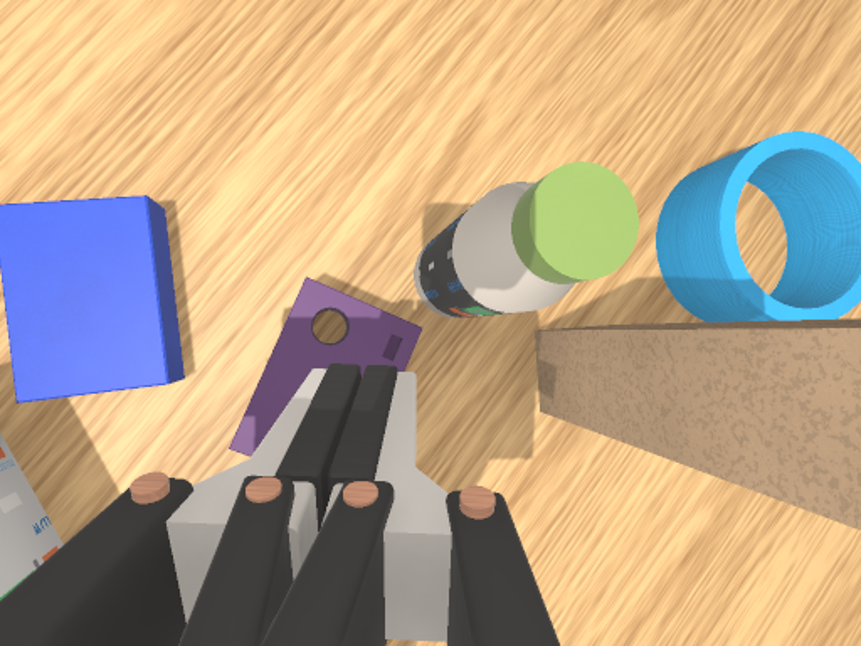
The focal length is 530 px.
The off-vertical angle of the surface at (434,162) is 90 degrees.
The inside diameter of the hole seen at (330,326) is 16 millimeters.
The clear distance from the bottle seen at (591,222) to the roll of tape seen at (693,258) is 92 millimeters.
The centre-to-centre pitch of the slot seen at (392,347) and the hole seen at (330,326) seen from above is 27 millimeters.
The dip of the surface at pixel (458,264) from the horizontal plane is 89 degrees.
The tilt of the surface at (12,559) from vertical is 0 degrees.
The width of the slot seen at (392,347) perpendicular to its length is 5 millimeters.
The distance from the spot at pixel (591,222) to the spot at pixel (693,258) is 156 millimeters.
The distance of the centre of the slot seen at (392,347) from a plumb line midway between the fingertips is 22 millimeters.
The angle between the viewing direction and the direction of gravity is 11 degrees.
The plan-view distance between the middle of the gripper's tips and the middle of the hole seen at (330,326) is 20 millimeters.
